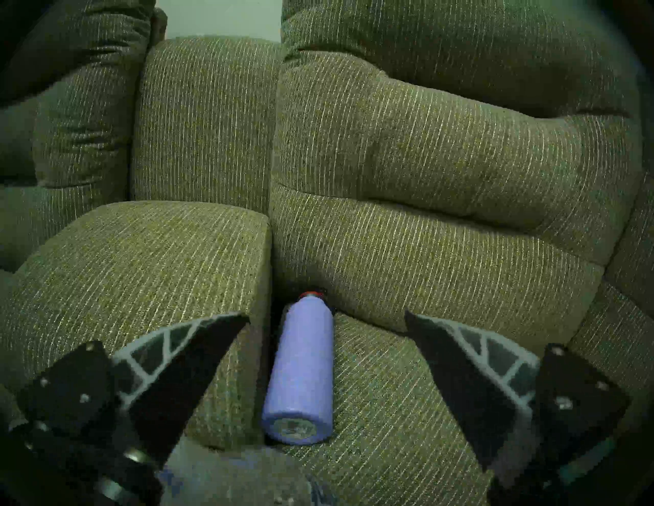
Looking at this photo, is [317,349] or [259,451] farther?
[317,349]

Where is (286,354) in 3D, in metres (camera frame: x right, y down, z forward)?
(-0.042, 0.123, 0.279)

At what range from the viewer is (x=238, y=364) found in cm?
19.3

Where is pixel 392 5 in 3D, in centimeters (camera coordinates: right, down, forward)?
(10.1, -35.6, 29.9)

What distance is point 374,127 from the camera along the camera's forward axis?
1.167 feet

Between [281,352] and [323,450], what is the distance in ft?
0.382

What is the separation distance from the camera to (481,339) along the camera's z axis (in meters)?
0.076

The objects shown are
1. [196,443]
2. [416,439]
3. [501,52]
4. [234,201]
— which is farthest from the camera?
[234,201]

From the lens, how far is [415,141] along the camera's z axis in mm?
346

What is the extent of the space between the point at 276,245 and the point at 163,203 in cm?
20.1

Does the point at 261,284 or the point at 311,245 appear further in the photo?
the point at 311,245

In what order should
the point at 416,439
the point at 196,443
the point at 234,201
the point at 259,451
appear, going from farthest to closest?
the point at 234,201, the point at 416,439, the point at 259,451, the point at 196,443

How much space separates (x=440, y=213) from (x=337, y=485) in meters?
0.393

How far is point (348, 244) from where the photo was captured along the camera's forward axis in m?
0.409

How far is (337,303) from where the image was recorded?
443mm

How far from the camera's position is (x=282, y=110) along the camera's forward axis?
16.01 inches

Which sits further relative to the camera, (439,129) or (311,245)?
(311,245)

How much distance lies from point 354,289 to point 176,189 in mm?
401

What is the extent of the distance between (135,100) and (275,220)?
1.232 feet

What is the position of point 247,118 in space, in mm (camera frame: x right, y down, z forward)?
(-148, -254, 467)

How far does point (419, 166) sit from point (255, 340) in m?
0.320

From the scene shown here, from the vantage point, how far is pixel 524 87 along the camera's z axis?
12.37 inches

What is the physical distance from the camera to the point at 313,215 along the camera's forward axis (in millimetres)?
411
